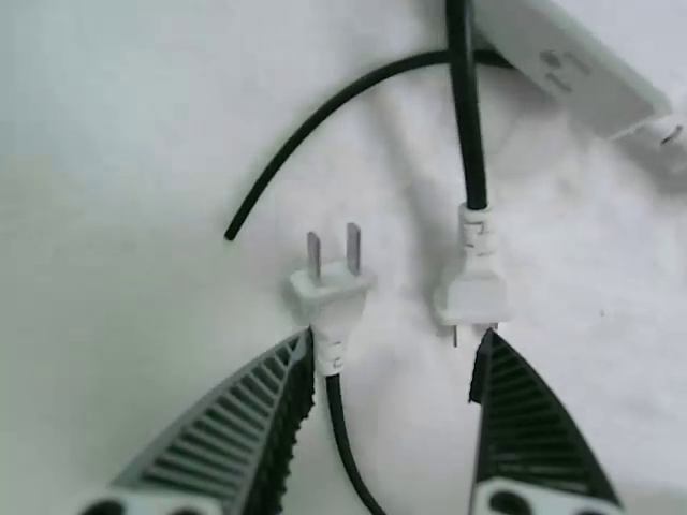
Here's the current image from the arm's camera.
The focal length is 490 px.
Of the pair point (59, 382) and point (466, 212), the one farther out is point (59, 382).
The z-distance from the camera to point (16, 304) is 15.6 cm.
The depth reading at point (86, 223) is 14.7 cm.
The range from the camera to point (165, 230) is 14.7 cm.
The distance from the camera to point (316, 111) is 13.2 cm.
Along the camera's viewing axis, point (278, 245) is 14.7 cm out.
